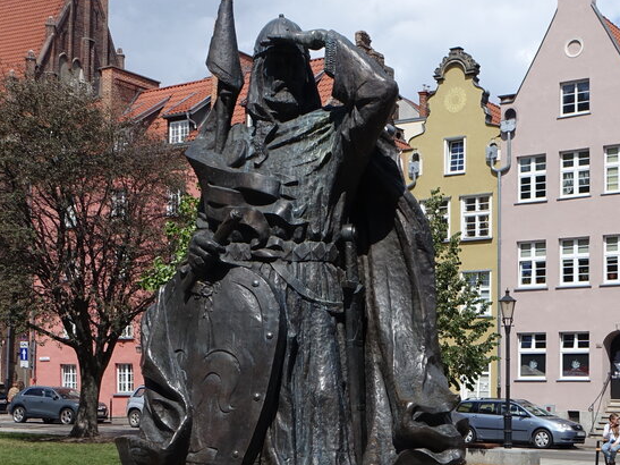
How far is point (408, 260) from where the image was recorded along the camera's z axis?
5.69 meters

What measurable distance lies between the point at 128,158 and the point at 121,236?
2250mm

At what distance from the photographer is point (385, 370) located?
548 cm

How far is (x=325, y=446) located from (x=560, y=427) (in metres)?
27.3

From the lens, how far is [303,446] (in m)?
5.15

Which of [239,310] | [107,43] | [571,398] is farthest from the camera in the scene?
[107,43]

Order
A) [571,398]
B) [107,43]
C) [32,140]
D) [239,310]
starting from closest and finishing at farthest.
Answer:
1. [239,310]
2. [32,140]
3. [571,398]
4. [107,43]

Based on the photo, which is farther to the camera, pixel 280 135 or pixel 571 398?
pixel 571 398

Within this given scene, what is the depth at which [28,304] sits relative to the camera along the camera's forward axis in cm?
2982

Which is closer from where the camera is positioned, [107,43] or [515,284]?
[515,284]

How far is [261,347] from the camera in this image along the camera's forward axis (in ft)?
16.5

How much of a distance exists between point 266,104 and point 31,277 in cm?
2623

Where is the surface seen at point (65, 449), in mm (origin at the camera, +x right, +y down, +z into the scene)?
(-6064, 5400, 26784)

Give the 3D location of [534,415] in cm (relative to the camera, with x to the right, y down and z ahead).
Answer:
(677, 551, 3157)

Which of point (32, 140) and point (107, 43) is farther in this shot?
point (107, 43)

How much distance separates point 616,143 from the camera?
37.7m

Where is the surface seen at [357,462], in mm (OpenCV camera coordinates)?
(238, 1158, 5328)

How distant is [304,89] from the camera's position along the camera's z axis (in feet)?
19.2

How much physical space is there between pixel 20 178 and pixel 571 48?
2036cm

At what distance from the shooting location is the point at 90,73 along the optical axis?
6313 centimetres

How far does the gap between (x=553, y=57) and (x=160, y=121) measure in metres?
20.8

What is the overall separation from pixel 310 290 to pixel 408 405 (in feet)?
2.48

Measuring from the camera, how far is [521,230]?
40.0m
